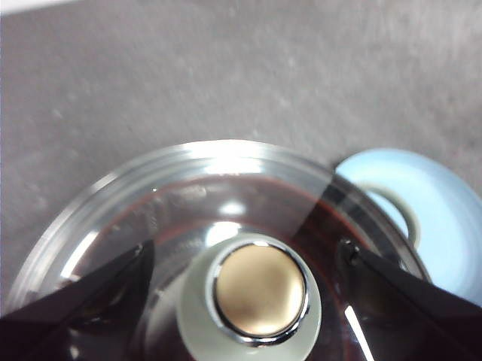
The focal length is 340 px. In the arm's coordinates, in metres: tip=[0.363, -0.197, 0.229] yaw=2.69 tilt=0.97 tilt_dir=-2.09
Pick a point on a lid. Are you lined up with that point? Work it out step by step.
Lid: at (193, 197)
Where the gripper would land, going straight down: (240, 272)
Offset right in the image ~ -0.032 m
Offset up in the image ~ 0.093 m
Image right, in the arm's axes = (cos(yaw), sin(yaw)) = (cos(2.69), sin(2.69)) = (-0.900, 0.436)
Image up, in the arm's axes = (-sin(yaw), cos(yaw)) = (-0.436, -0.900)
Move = offset right * image right + offset up * image up = -0.032 * (-0.900, 0.436) + 0.093 * (-0.436, -0.900) = (-0.012, -0.098) m
New position = tip + move = (0.363, -0.197) + (-0.012, -0.098) = (0.351, -0.295) m
Length of the move = sqrt((-0.012)**2 + (-0.098)**2) = 0.099 m
Lined up (within 0.02 m)? 0.099 >= 0.02, so no
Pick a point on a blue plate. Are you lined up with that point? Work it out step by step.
Blue plate: at (440, 208)
Where the gripper would land, going straight down: (240, 272)
Offset right in the image ~ 0.262 m
Offset up in the image ~ 0.159 m
Image right, in the arm's axes = (cos(yaw), sin(yaw)) = (cos(2.69), sin(2.69)) = (-0.900, 0.436)
Image up, in the arm's axes = (-sin(yaw), cos(yaw)) = (-0.436, -0.900)
Move = offset right * image right + offset up * image up = 0.262 * (-0.900, 0.436) + 0.159 * (-0.436, -0.900) = (-0.305, -0.029) m
New position = tip + move = (0.363, -0.197) + (-0.305, -0.029) = (0.058, -0.226) m
Length of the move = sqrt((-0.305)**2 + (-0.029)**2) = 0.306 m
Lined up (within 0.02 m)? 0.306 >= 0.02, so no
